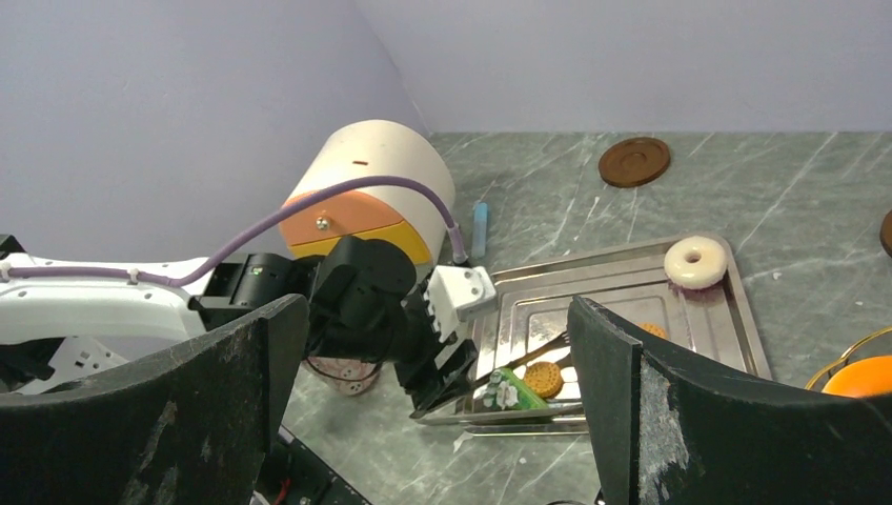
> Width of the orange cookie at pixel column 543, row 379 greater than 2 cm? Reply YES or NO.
YES
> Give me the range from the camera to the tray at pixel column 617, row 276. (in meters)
0.617 m
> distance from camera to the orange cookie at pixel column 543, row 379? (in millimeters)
555 mm
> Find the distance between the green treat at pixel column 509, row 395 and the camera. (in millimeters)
540 mm
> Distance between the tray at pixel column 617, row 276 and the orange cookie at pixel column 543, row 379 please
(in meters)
0.178 m
